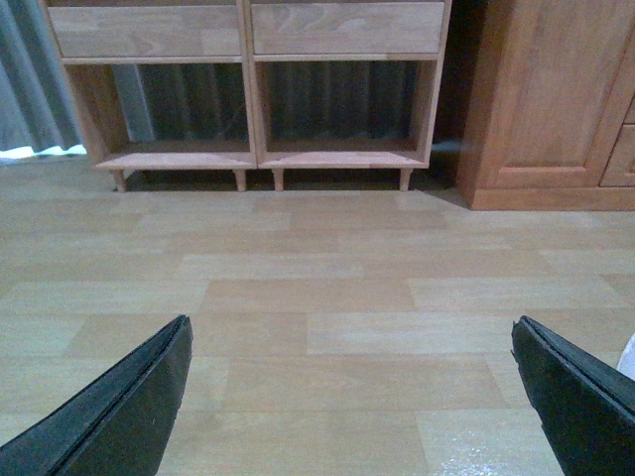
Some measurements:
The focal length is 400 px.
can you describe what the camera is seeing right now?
it's a low view across a pale wood plank floor, with two dark gripper fingers poking in from the bottom corners. at the back there are light wooden shelf units on short legs, a darker orange-brown wooden cabinet, and a greyish curtain behind them. part of something white shows at the right edge.
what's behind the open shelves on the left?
a grey-blue curtain
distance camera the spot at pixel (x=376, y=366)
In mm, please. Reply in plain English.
Depth: 750 millimetres.
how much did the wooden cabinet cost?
can't tell from the photo
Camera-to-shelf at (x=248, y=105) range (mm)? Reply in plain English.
Its depth is about 1259 millimetres.
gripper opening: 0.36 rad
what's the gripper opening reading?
the gripper opening reads 0.36 rad.
